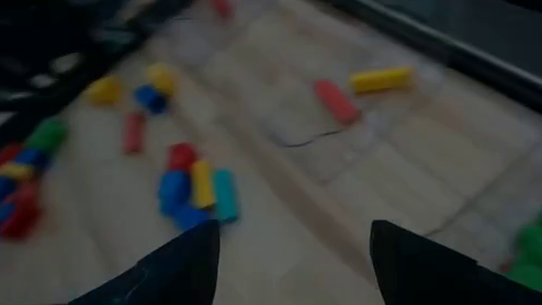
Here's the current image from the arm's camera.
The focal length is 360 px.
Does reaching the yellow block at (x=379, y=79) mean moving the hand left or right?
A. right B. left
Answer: A.
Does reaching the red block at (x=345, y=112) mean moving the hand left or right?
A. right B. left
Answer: A.
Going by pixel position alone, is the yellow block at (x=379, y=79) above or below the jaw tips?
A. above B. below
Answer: A.
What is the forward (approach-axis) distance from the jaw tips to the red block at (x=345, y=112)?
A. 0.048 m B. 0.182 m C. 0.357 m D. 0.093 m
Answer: C.
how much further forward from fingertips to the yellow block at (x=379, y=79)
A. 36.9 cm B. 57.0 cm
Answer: A.
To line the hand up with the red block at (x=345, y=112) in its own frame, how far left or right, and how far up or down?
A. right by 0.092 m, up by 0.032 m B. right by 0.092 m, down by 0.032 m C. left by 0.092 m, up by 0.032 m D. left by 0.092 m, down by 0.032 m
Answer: B.
